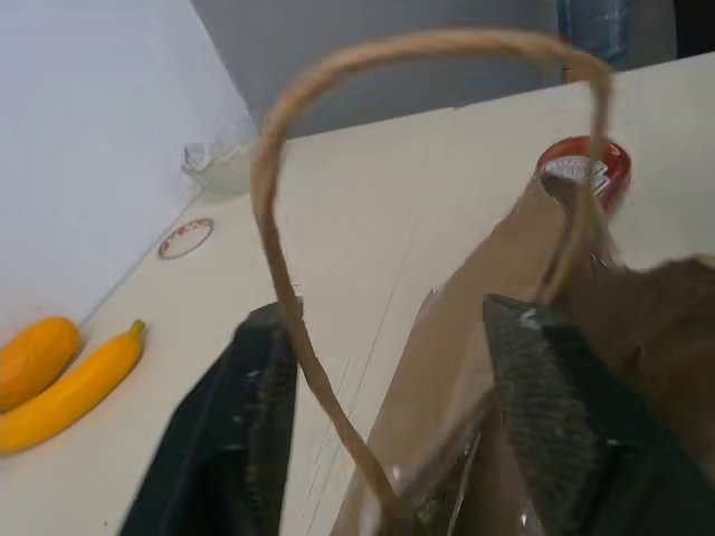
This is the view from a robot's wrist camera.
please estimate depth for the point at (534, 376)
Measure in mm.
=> 76
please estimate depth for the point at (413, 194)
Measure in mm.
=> 486
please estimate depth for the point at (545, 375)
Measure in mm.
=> 72
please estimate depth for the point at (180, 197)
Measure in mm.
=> 718
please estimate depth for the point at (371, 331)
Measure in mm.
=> 361
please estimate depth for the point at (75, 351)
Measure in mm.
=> 508
